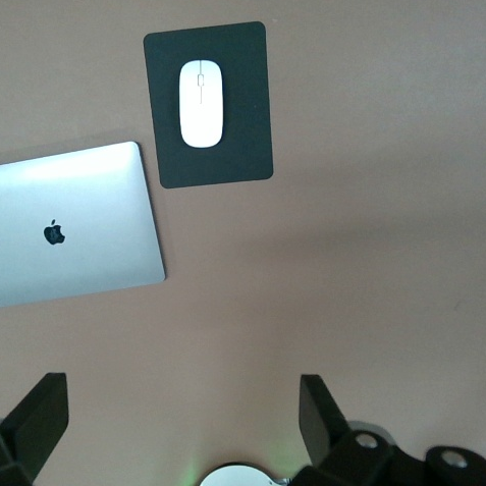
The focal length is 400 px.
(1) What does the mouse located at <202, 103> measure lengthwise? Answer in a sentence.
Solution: It's 0.111 m long.
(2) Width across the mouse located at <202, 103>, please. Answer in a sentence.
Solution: That'd be about 0.058 m.
